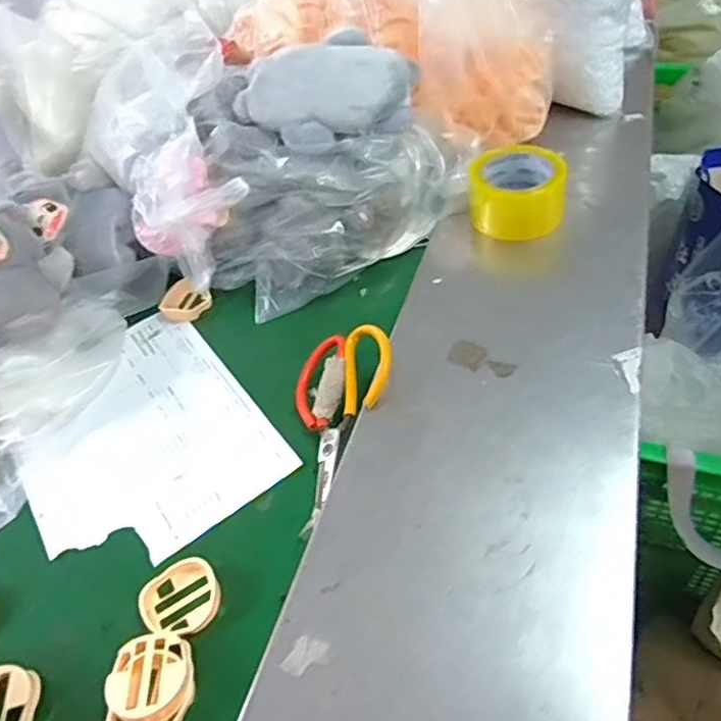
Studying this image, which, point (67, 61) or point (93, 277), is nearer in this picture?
point (93, 277)

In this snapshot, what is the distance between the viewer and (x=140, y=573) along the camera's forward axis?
52.1cm

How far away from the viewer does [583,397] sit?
53.4 cm

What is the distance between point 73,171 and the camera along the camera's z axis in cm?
76.0

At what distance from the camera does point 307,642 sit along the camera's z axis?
17.09 inches

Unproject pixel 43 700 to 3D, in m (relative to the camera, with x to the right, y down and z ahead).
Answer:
(-0.225, 0.243, 0.466)

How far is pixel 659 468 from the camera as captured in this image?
68.0 cm

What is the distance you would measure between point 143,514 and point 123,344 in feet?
0.752

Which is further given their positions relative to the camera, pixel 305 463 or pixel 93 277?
pixel 93 277

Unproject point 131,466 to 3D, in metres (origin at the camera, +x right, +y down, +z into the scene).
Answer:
(-0.213, 0.099, 0.596)

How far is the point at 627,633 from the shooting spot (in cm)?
39.9

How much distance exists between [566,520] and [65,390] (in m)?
0.495

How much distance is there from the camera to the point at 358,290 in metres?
0.718

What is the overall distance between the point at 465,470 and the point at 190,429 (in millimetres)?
279

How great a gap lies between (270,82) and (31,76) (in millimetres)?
315

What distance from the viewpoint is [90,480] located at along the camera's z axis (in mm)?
590

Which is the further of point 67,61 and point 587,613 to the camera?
point 67,61

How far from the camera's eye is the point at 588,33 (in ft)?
2.518

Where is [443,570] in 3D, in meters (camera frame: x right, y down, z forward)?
(0.062, 0.155, 0.453)

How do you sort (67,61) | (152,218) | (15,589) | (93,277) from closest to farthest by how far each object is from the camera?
(15,589) < (152,218) < (93,277) < (67,61)

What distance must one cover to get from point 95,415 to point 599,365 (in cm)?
49.2

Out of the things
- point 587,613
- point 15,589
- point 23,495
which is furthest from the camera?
point 23,495

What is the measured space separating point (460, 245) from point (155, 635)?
486 millimetres
